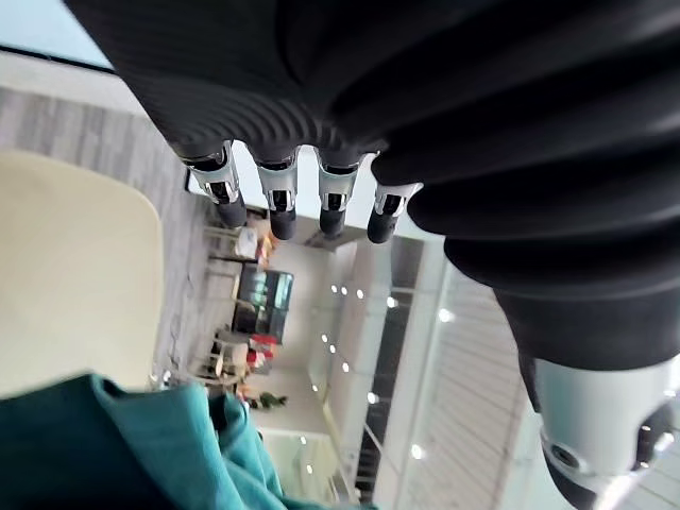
The picture puts pixel (23, 468) at a depth of 12.1 cm.
Relative to the camera, pixel (613, 137) sits at a depth of 4.8 cm.
In camera coordinates, pixel (58, 409) has a depth of 12.5 cm.
Taking pixel (507, 238) as the reference, pixel (126, 413) is farther away by 6.2 cm.
Pixel (337, 217) appears at a camera distance of 18.9 cm.
Pixel (272, 111) has a depth from the camera of 7.5 cm.
